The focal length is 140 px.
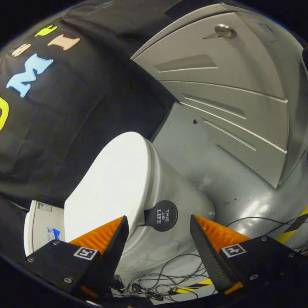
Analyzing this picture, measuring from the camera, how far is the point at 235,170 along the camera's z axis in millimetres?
516

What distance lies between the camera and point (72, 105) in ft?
2.475

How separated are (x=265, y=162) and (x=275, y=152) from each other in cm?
10.3

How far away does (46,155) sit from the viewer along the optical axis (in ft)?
2.537

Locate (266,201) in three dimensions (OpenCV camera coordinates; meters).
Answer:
(0.403, 0.193, 0.356)

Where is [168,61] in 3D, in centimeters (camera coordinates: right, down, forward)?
(2.4, -19.5, 20.4)

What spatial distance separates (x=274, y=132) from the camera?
5.87 inches

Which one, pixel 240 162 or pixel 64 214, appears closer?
pixel 64 214

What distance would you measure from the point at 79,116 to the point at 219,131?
83.1 cm

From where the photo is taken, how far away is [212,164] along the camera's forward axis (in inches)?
24.14

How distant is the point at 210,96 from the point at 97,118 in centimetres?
81.4

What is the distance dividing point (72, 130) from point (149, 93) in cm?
63.2

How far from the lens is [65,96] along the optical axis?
0.707m

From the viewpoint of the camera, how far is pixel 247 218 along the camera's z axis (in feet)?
1.221

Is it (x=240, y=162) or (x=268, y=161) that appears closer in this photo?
(x=268, y=161)

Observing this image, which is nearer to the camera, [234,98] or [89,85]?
[234,98]

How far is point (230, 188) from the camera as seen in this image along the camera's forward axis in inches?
19.45

